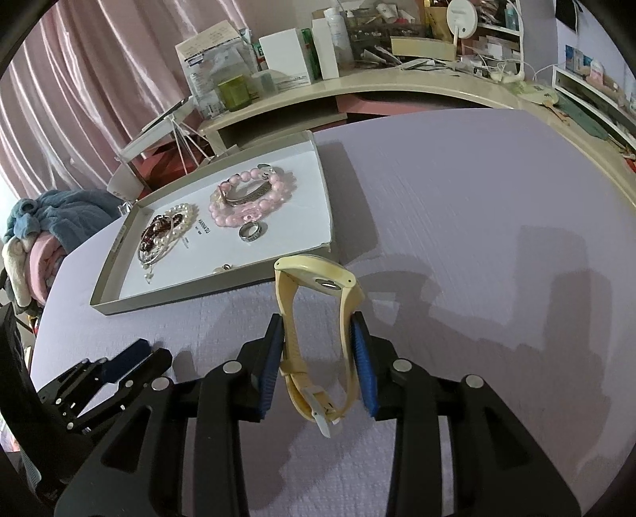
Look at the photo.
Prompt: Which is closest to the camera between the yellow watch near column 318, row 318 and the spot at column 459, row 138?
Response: The yellow watch near column 318, row 318.

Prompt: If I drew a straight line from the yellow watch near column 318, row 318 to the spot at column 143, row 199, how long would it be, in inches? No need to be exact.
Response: 13 inches.

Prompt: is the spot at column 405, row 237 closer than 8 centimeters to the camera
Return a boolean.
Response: False

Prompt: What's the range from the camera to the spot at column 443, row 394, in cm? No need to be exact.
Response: 6 centimeters.

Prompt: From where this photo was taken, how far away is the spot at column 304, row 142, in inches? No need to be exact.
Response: 11 inches.

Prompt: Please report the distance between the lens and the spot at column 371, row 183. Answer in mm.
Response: 226 millimeters.

